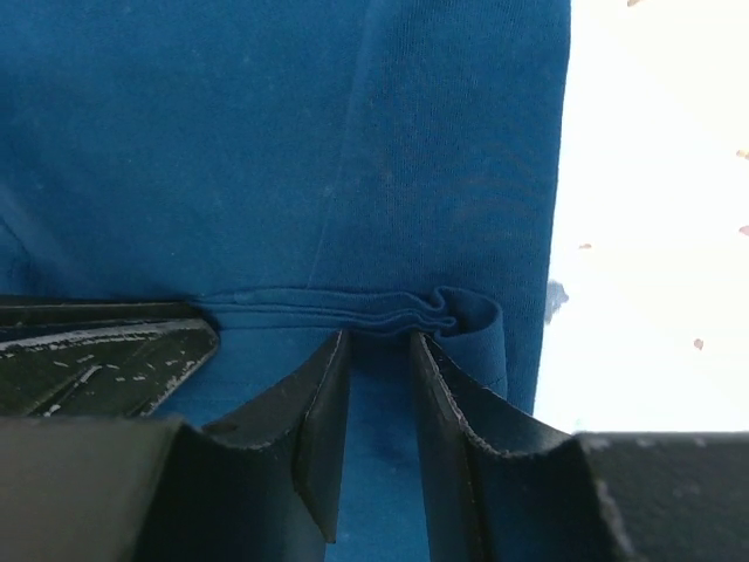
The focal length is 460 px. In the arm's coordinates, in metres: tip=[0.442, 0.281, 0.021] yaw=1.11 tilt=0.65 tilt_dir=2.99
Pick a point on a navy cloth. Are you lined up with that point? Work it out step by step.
Navy cloth: pixel (308, 169)
Where the gripper would land if lowered vertically: (379, 343)
Gap right in the picture ≈ -0.021 m
Gap up in the picture ≈ 0.054 m
Picture right, in the arm's axes = (cos(yaw), sin(yaw)) = (cos(1.11), sin(1.11)) = (0.445, 0.896)
Picture up, in the arm's axes = (-sin(yaw), cos(yaw)) = (-0.896, 0.445)
Move = gap right × picture right + gap up × picture up = -0.021 × (0.445, 0.896) + 0.054 × (-0.896, 0.445) = (-0.058, 0.005) m
Target = tip + move = (0.442, 0.281) + (-0.058, 0.005) = (0.384, 0.286) m
Distance to move = √((-0.058)² + 0.005²) = 0.058 m
Lined up (within 0.02 m)? 0.058 ≥ 0.02, so no
